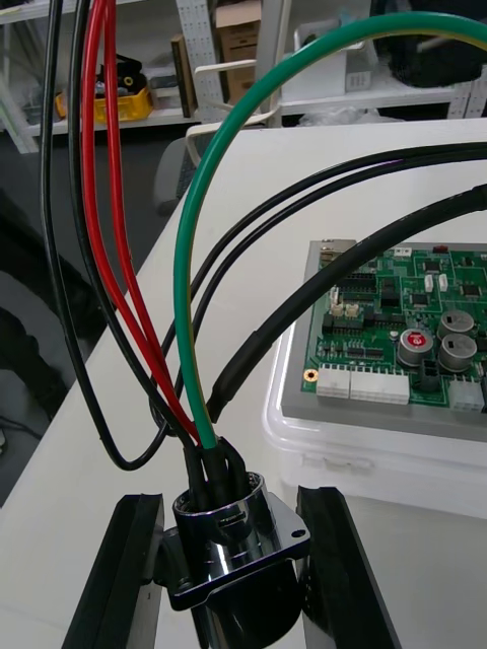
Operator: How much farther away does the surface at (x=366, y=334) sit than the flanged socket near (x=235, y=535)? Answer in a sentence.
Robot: Relative to the flanged socket near (x=235, y=535), the surface at (x=366, y=334) is further back by 0.18 m.
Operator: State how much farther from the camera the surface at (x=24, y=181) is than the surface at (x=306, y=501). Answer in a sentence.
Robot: The surface at (x=24, y=181) sits deeper in the scene than the surface at (x=306, y=501), by 2.49 m.
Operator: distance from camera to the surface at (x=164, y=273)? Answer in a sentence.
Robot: The image puts the surface at (x=164, y=273) at a depth of 0.58 m.
